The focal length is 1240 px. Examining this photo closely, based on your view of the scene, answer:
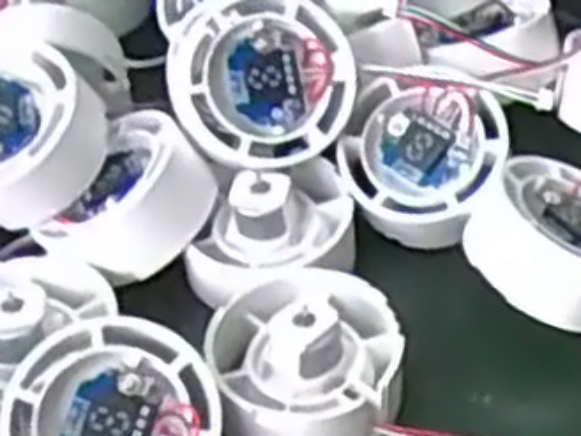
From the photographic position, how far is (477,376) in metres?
0.374

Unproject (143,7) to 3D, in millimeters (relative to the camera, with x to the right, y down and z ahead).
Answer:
(-55, -80, 477)

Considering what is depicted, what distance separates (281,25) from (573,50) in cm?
9.9

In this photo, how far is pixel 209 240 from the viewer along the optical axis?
0.391 meters

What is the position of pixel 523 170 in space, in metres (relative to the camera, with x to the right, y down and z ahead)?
(0.071, -0.014, 0.373)

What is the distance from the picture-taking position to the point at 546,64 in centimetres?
40.2

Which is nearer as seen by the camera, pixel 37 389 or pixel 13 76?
pixel 37 389

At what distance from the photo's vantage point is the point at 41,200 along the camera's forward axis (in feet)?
1.257

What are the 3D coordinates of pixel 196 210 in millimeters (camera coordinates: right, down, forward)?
(-28, -2, 384)

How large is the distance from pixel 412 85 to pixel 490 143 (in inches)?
1.31

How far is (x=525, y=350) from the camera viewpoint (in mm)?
381

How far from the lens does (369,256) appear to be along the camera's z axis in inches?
15.92

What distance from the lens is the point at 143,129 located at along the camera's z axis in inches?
15.59

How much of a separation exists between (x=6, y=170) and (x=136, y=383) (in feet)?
0.270

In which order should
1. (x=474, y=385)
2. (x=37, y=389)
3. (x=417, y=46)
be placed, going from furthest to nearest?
(x=417, y=46) → (x=474, y=385) → (x=37, y=389)

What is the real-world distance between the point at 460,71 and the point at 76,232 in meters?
0.130

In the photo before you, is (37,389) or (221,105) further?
(221,105)

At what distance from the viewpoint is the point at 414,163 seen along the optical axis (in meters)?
0.392

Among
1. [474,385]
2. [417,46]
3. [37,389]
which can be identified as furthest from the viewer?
[417,46]

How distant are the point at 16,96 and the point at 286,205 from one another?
89 mm

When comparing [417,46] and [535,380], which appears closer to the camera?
[535,380]

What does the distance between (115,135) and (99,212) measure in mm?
32

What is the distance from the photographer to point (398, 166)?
0.393 meters
